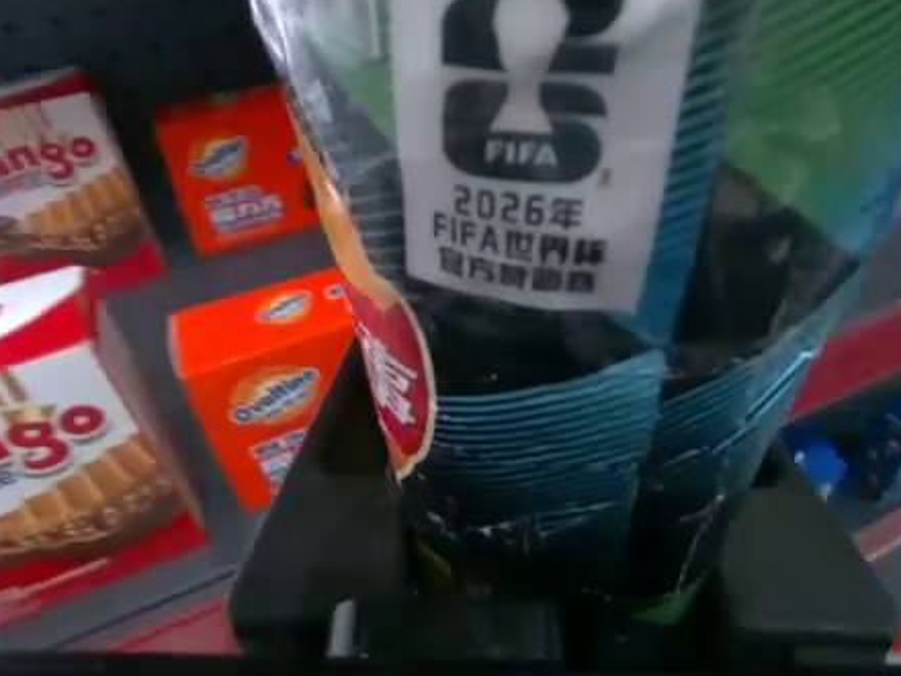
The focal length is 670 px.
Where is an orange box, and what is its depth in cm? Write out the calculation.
Location: (228, 132)
Endpoints: (214, 96), (255, 240)
Span in the image = √((255 - 214)² + (240 - 96)²) = 150 px
Actual span ≈ 9.8 cm
Depth = focal length · actual span / span in the image = 670 · 9.8 / 150 = 43.8 cm
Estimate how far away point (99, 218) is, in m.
0.416
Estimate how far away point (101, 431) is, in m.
0.240
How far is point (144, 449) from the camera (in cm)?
25.4
